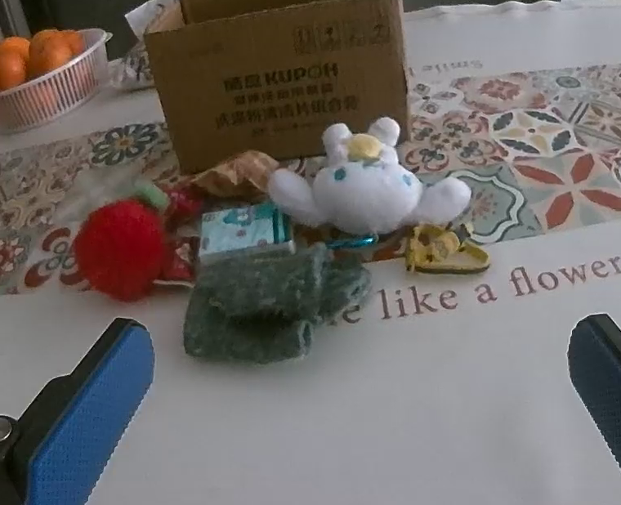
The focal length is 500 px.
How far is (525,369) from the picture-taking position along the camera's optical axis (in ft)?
0.923

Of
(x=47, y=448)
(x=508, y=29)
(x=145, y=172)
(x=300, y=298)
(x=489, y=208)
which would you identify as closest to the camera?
(x=47, y=448)

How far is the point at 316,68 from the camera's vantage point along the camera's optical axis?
1.369 ft

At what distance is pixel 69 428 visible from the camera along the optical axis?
0.259 feet

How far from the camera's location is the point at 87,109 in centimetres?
68.9

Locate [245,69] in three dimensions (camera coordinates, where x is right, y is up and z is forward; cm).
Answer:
(-5.9, 15.8, 41.8)

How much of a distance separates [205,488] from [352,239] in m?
0.207

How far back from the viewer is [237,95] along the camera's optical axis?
1.428 feet

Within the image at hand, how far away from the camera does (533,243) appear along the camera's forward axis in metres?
0.353

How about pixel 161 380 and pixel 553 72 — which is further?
pixel 553 72

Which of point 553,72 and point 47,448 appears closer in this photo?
point 47,448

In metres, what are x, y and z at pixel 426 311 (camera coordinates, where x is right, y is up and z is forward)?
(0.076, -0.041, 0.329)

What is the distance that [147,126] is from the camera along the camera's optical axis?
607 millimetres

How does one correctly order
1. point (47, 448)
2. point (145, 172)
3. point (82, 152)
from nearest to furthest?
1. point (47, 448)
2. point (145, 172)
3. point (82, 152)

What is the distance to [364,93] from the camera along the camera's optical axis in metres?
0.434

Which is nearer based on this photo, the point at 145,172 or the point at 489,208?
the point at 489,208

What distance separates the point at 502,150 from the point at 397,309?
21.1 centimetres

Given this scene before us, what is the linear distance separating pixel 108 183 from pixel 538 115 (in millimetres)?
470

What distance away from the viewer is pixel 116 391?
0.323ft

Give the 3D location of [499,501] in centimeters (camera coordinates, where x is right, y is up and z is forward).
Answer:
(9.4, -13.4, 22.9)

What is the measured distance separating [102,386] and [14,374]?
12.63 inches

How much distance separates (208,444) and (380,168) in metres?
0.224
